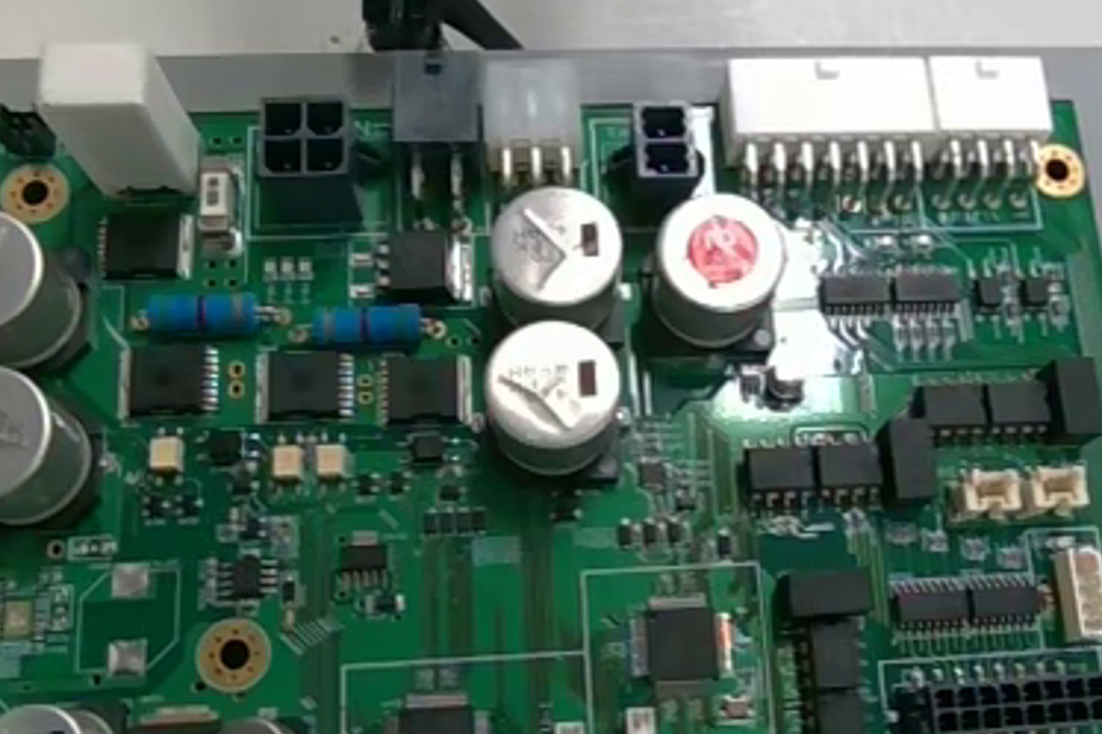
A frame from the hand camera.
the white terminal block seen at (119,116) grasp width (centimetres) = 1.9
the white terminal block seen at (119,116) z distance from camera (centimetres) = 14.9
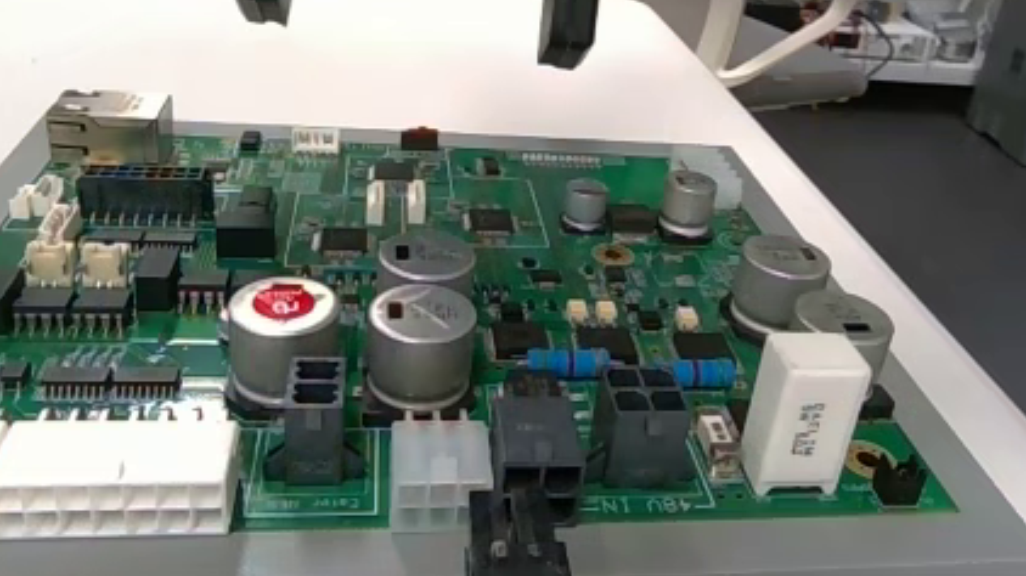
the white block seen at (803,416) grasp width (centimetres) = 1.6
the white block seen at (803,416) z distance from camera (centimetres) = 14.5
